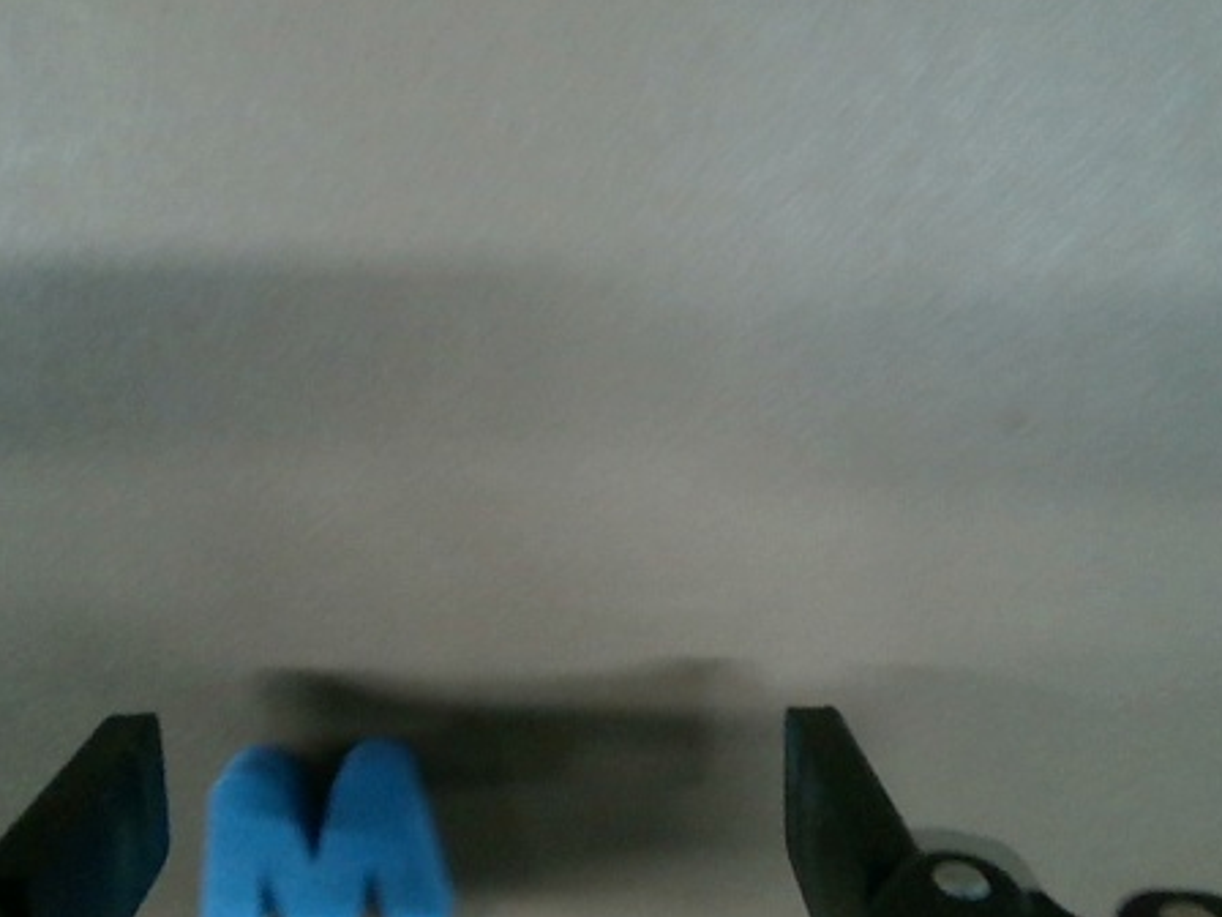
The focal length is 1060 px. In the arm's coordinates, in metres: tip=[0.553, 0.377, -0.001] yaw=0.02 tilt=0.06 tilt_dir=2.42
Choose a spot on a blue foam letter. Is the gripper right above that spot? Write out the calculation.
Blue foam letter: at (323, 852)
Where the gripper would land: (480, 708)
Gap right in the picture ≈ -0.024 m
Gap up in the picture ≈ -0.021 m
Picture right, in the arm's axes = (cos(yaw), sin(yaw)) = (cos(0.02), sin(0.02)) = (1.000, 0.020)
Picture up, in the arm's axes = (-sin(yaw), cos(yaw)) = (-0.020, 1.000)
Move = gap right · picture right + gap up · picture up = -0.024 · (1.000, 0.020) + (-0.021) · (-0.020, 1.000) = (-0.024, -0.021) m
Target = tip + move = (0.553, 0.377) + (-0.024, -0.021) = (0.529, 0.356) m
Distance to move = √((-0.024)² + (-0.021)²) = 0.032 m
Lined up (within 0.02 m)? 0.032 ≥ 0.02, so no
